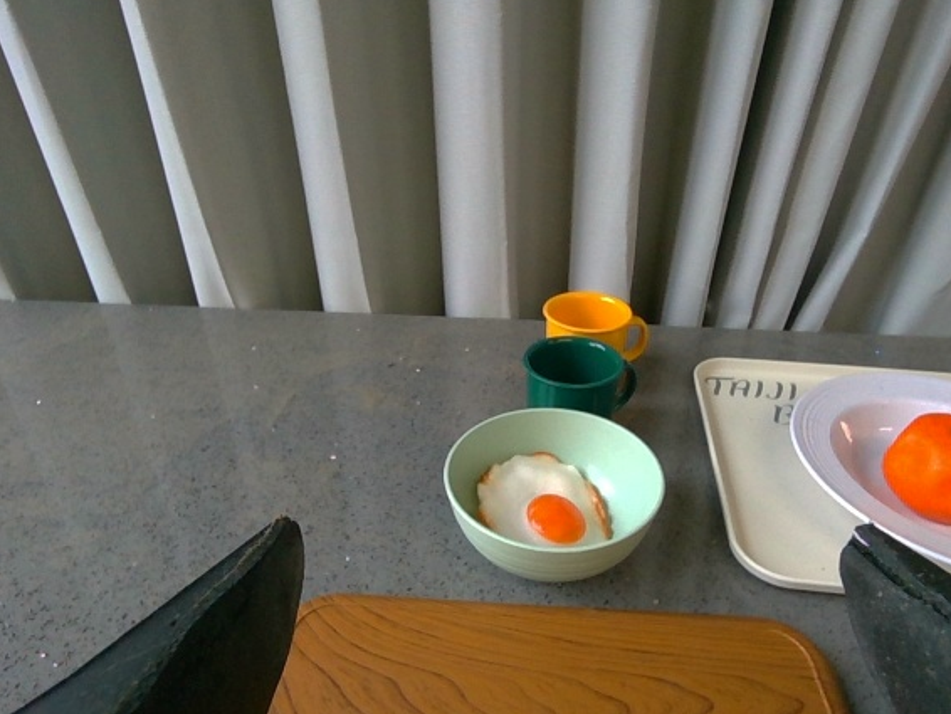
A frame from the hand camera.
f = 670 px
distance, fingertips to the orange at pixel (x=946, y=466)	40.9 cm
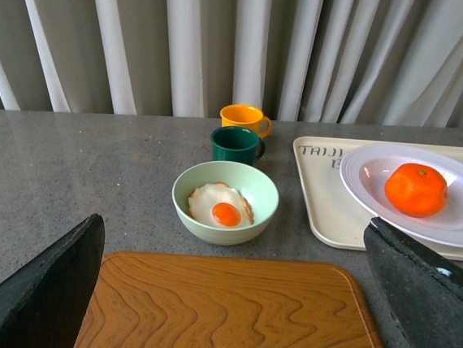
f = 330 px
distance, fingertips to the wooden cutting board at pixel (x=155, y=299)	25.1 cm
